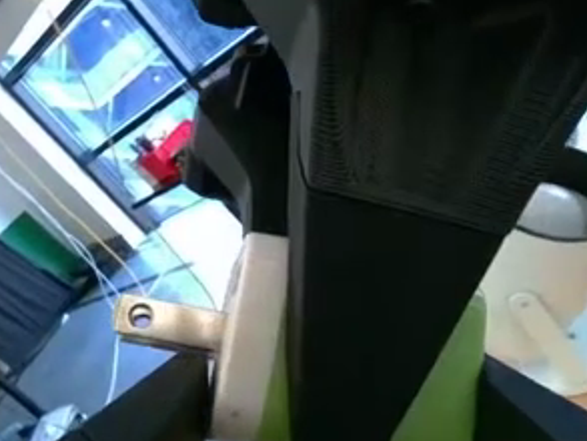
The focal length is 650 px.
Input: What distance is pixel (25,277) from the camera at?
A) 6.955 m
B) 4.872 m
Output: B
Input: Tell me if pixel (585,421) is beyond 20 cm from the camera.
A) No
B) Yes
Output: A
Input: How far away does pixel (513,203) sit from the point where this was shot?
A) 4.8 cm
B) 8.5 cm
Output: B
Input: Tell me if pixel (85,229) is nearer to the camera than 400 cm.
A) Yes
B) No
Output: B
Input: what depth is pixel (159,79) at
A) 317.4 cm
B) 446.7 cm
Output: B
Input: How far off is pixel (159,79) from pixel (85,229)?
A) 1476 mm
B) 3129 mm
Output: A
